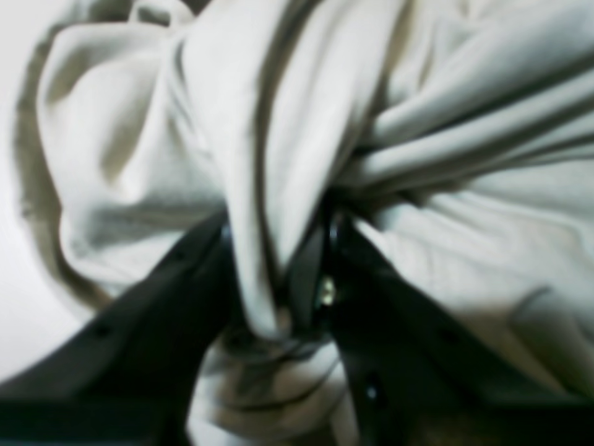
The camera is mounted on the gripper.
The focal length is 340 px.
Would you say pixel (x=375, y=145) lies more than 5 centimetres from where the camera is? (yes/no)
Yes
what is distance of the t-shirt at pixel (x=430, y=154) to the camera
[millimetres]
It's roughly 108 millimetres from the lens.
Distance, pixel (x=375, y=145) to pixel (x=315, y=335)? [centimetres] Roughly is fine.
Around 6 centimetres.
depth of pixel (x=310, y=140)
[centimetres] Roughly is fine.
Looks like 10 centimetres.
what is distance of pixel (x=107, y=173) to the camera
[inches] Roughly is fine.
4 inches or so.
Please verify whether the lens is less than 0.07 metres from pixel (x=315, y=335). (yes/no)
No
